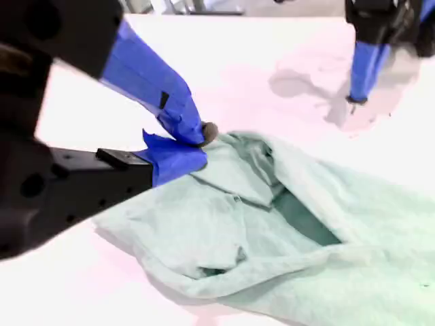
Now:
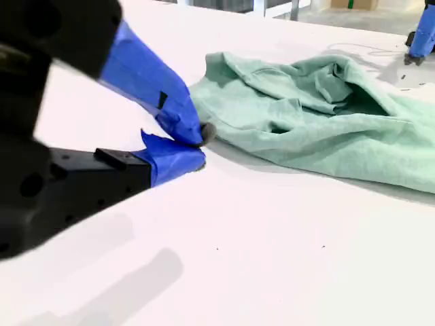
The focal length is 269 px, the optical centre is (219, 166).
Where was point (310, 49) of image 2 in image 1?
[258, 77]
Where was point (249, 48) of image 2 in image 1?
[197, 92]
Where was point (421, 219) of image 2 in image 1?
out of view
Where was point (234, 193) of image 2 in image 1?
out of view
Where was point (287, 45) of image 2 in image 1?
[236, 75]
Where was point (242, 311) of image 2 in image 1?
out of view
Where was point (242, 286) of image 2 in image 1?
out of view
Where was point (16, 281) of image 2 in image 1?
out of view
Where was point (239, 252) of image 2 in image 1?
out of view
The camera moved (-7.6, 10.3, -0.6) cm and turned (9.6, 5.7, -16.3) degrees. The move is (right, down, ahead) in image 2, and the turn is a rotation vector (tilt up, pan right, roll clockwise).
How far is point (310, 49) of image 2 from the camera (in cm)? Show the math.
Same point in image 1: (258, 77)
Lens distortion: small
Without the rotation = (258, 77) rotated by (-9.6, -5.7, 16.3) degrees = (246, 135)
Shift in y = 135 - 49 = 86 px
Pixels from centre = 135 - 166 = -31 px
Depth = (focal length * move down - pixels from centre * move ahead) / shift = (269 * 10.3 - (-31) * (-0.6)) / 86 = (2770.7 - 18.6) / 86 = 2752.1 / 86 = 32.0 cm
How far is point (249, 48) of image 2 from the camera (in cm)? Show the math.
Same point in image 1: (197, 92)
Lens distortion: small
Without the rotation = (197, 92) rotated by (-9.6, -5.7, 16.3) degrees = (186, 131)
Shift in y = 131 - 48 = 83 px
Pixels from centre = 131 - 166 = -35 px
Depth = (focal length * move down - pixels from centre * move ahead) / shift = (269 * 10.3 - (-35) * (-0.6)) / 83 = (2770.7 - 21) / 83 = 2749.7 / 83 = 33.1 cm
